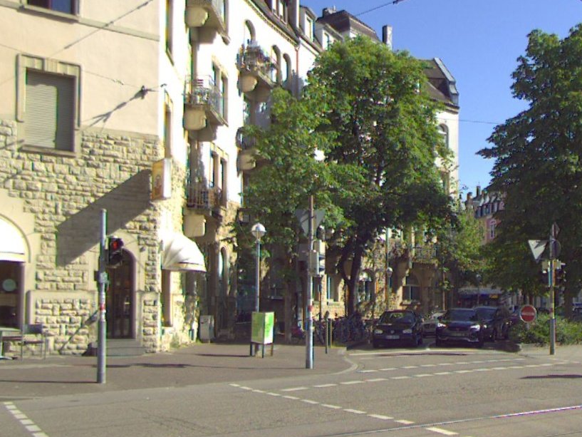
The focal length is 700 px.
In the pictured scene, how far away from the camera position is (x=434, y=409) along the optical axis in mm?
9137

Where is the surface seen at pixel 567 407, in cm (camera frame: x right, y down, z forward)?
(379, 248, 911)

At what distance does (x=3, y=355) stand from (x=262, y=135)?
11.8m

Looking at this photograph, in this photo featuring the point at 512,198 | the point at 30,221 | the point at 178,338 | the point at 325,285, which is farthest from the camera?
the point at 325,285

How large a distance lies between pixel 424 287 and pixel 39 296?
34346 millimetres

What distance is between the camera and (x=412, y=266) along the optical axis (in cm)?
4862

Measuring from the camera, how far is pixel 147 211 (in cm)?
2016

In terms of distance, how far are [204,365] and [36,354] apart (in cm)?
410

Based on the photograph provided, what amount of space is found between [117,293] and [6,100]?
17.8 ft

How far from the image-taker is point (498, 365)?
1540cm

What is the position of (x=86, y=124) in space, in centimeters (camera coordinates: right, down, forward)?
(-535, -234, 1966)

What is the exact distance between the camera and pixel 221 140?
99.9 ft

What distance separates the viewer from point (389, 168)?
35.8m

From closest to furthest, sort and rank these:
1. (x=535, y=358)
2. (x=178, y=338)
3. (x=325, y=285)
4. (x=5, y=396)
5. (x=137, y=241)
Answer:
(x=5, y=396)
(x=535, y=358)
(x=137, y=241)
(x=178, y=338)
(x=325, y=285)

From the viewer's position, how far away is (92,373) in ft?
46.8

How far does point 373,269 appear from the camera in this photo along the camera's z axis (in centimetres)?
4552

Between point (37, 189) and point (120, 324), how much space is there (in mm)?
4048

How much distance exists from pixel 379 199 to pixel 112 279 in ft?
62.5

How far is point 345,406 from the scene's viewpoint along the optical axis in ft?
31.5

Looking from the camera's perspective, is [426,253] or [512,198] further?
[426,253]

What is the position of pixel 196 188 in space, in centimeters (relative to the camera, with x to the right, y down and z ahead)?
(-342, -101, 2683)

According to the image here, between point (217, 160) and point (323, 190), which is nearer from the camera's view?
point (323, 190)

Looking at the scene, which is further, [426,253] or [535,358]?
[426,253]
